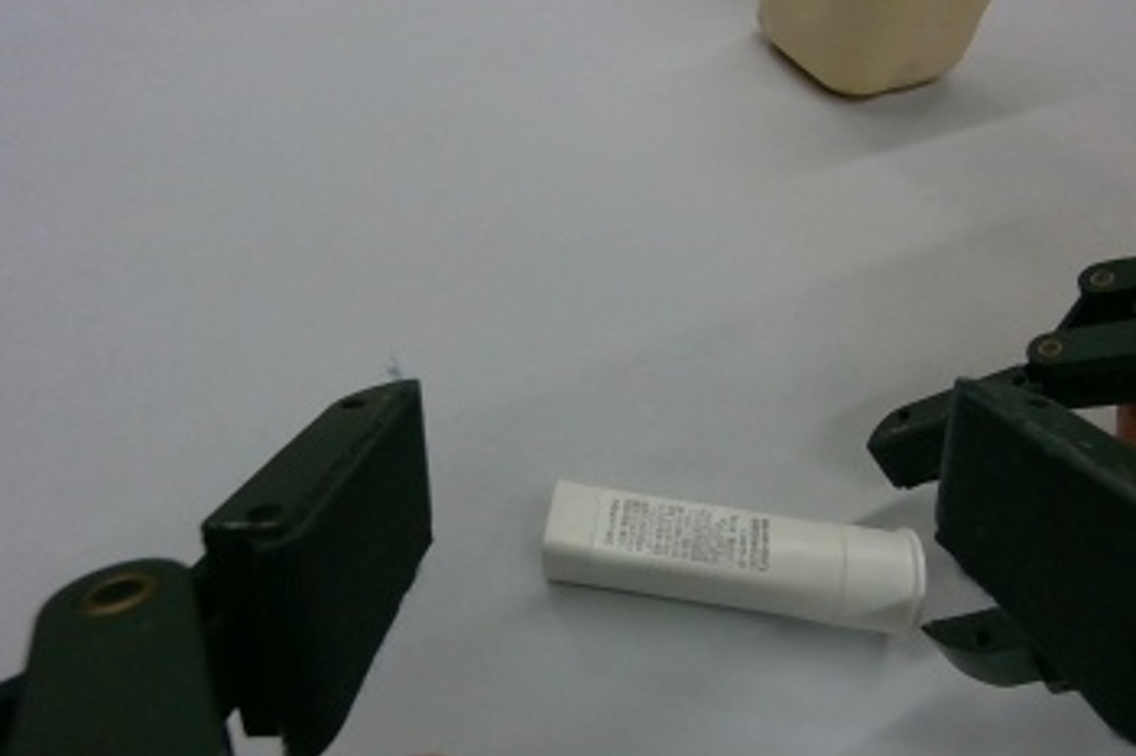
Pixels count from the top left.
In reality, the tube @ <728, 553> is 2 centimetres wide.
